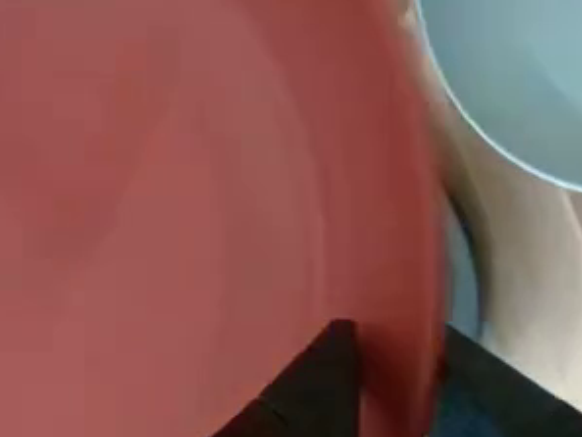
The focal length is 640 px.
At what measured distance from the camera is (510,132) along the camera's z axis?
284 millimetres

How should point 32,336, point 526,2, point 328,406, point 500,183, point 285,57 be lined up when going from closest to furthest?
point 328,406 < point 285,57 < point 32,336 < point 526,2 < point 500,183

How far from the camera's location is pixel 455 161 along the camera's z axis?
0.336m

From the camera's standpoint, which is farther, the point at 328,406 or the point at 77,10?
the point at 77,10

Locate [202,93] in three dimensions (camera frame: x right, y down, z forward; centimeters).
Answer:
(-1.7, -2.5, 12.8)

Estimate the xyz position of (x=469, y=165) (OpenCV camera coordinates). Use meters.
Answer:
(0.094, -0.028, 0.330)

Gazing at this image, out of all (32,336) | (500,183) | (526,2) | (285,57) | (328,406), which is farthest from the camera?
(500,183)

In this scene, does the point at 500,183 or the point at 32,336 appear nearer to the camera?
the point at 32,336

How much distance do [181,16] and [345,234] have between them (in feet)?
0.181

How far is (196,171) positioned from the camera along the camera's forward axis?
0.427 ft

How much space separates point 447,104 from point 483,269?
90 mm

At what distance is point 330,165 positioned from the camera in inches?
4.47

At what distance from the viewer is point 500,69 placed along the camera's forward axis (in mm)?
290

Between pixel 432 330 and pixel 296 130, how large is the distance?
0.048m

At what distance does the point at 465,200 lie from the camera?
1.101ft

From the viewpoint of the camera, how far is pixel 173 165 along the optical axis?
0.132 metres

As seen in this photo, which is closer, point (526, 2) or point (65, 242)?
point (65, 242)

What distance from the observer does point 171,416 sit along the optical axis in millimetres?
128

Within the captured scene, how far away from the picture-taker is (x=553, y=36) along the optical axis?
10.87 inches

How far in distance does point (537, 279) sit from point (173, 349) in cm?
23.6

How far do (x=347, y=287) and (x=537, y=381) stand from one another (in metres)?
0.259

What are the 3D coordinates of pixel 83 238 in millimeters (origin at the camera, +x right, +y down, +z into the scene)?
(-44, 4, 138)

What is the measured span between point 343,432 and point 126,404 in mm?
73
